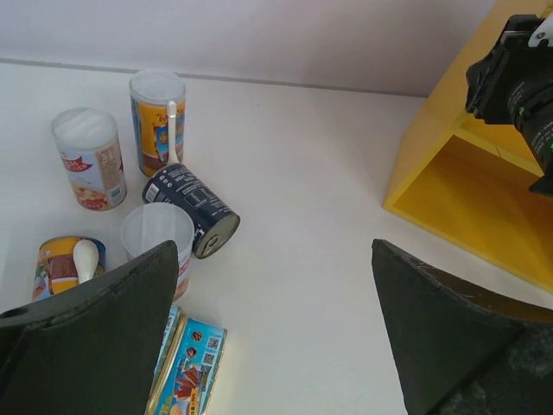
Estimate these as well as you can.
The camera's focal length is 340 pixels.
The tin @ (56, 276), relative to the gripper: left side or right side?
[A] left
[B] right
Answer:
[A]
Estimate how far the dark can @ (174, 185) sits to the left or right of the gripper tips.
[A] left by 12.5 cm
[B] right by 12.5 cm
Answer:
[A]
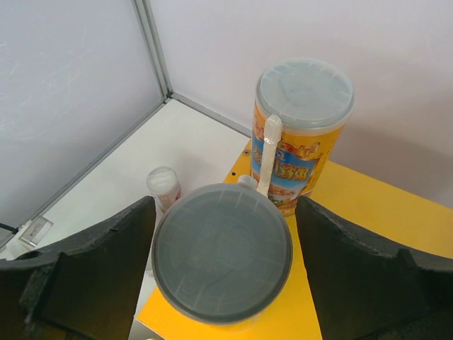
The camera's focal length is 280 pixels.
The white-lidded tube @ (272, 127), relative to the gripper: left side or right side?
[A] right
[B] left
Answer:
[A]
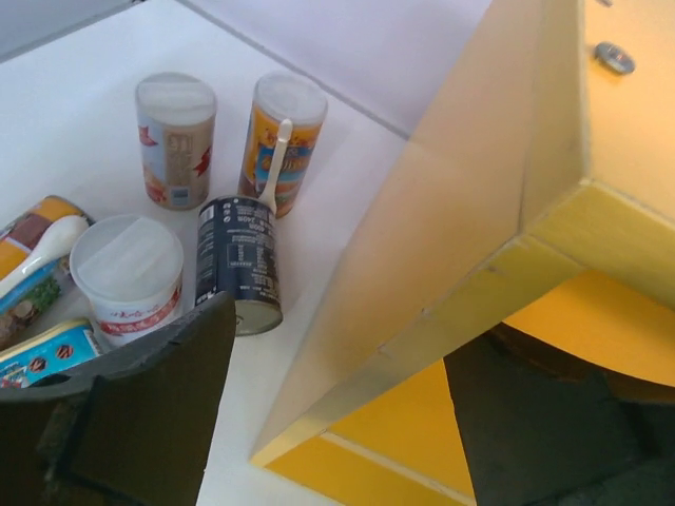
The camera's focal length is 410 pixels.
The dark can @ (235, 248), relative to the gripper: left side or right side?
[A] right
[B] left
Answer:
[B]
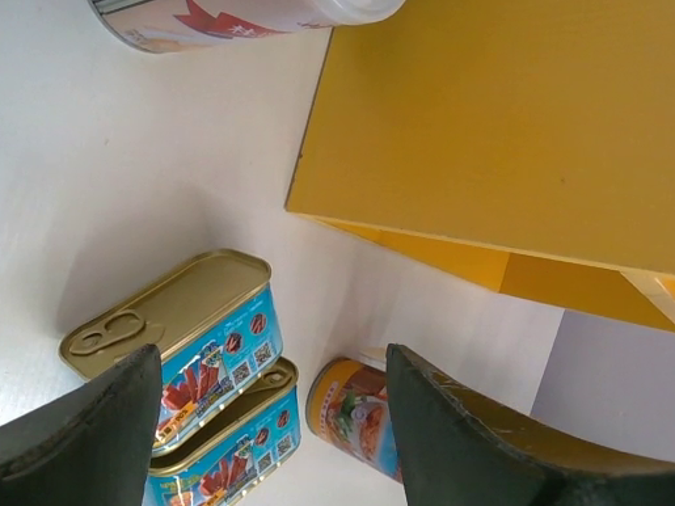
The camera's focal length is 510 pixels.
The tin @ (193, 484), relative to the gripper: left side or right side?
[A] right
[B] left
Answer:
[B]
